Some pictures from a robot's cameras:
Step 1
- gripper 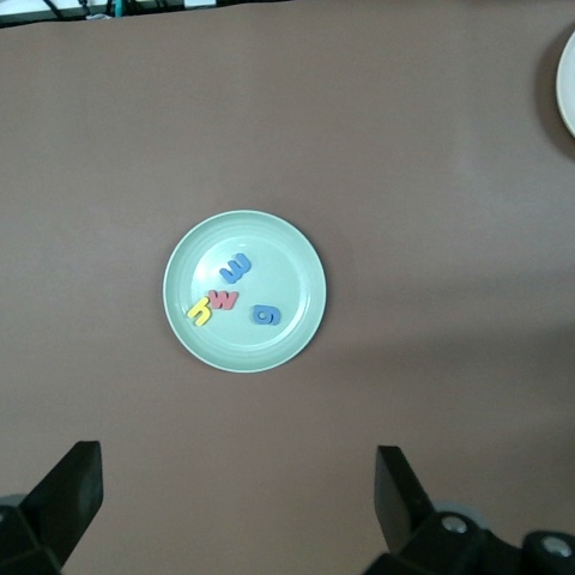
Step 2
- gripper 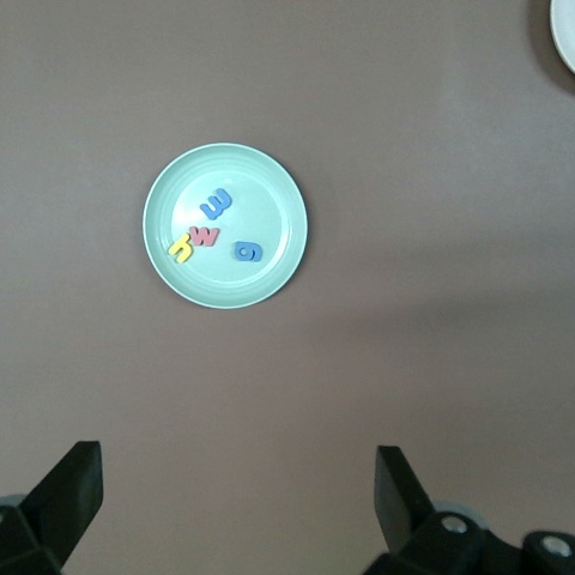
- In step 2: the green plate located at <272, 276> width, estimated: 200 millimetres
